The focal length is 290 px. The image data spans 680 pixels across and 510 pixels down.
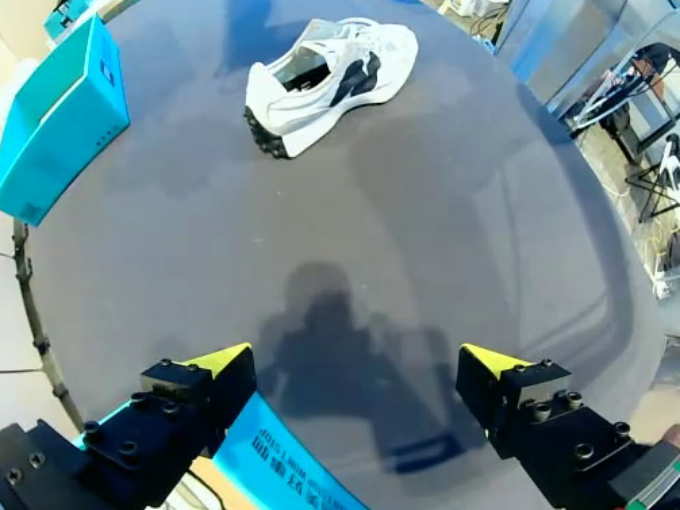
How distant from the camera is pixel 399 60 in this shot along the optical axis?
33.0 cm

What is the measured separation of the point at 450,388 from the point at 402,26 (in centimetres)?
51.3

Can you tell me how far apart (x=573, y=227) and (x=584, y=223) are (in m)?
0.03

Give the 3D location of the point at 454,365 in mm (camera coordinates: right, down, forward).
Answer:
(132, 131, 297)

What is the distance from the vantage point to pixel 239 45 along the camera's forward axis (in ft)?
1.26

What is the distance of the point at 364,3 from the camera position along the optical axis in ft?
1.37

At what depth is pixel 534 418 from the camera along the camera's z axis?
0.169 feet

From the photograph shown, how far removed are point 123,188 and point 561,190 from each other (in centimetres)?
67.8

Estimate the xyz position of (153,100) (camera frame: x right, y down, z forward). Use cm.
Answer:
(-32.8, -25.7, 36.1)

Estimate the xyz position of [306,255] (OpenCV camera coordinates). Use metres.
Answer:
(-0.038, 0.000, 0.318)

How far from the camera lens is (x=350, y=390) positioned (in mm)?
291

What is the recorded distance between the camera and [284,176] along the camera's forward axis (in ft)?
1.10

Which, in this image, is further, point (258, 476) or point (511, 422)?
point (258, 476)

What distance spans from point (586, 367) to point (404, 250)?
355 millimetres

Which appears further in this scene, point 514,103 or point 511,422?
point 514,103

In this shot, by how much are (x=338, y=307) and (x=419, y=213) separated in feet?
0.48

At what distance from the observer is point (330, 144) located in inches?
13.62

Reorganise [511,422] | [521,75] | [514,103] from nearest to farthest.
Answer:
[511,422]
[514,103]
[521,75]

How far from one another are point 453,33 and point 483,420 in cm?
61.7

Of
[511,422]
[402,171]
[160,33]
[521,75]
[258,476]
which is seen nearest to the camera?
[511,422]

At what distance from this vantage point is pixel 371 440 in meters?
0.28

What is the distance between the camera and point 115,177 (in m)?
0.33
